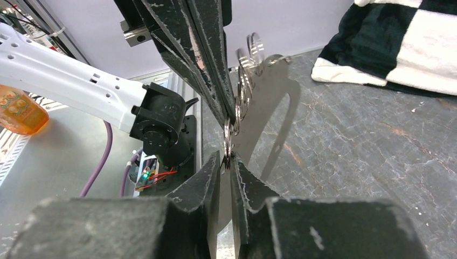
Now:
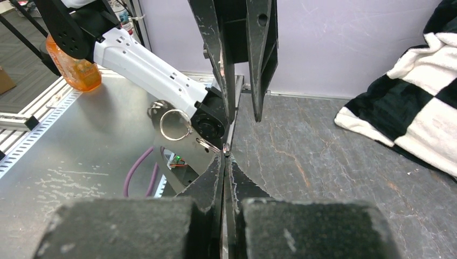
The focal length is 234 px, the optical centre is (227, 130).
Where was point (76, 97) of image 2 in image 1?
[25, 144]
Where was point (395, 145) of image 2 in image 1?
[388, 83]
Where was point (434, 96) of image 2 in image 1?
[418, 8]
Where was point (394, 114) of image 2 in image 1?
[377, 46]
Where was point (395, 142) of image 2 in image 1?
[387, 79]
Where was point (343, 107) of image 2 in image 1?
[318, 58]
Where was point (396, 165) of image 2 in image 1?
[397, 106]
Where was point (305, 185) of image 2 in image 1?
[296, 163]
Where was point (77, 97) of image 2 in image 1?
[26, 143]
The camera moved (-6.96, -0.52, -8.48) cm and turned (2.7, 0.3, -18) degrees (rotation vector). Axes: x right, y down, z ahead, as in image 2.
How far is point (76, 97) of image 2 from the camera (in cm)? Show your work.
Match in image 1: (25, 144)
Lens distortion: small
Without the rotation = (25, 144) rotated by (-2.7, -0.3, 18) degrees = (27, 91)
Parallax in x = 27 - 76 = -49 px
Pixels from centre = 27 - 227 = -200 px
Depth = (focal length * move right - pixels from centre * move ahead) / parallax = (234 * (-6.96) - (-200) * (-8.48)) / (-49) = (-1628.64 - 1696) / (-49) = -3324.64 / (-49) = 67.8 cm
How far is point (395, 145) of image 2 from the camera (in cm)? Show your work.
Match in image 1: (388, 83)
Lens distortion: small
Without the rotation = (388, 83) rotated by (-2.7, -0.3, 18) degrees = (391, 146)
Parallax in x = 391 - 395 = -4 px, too small to triangulate
Estimated depth: about 51.8 cm
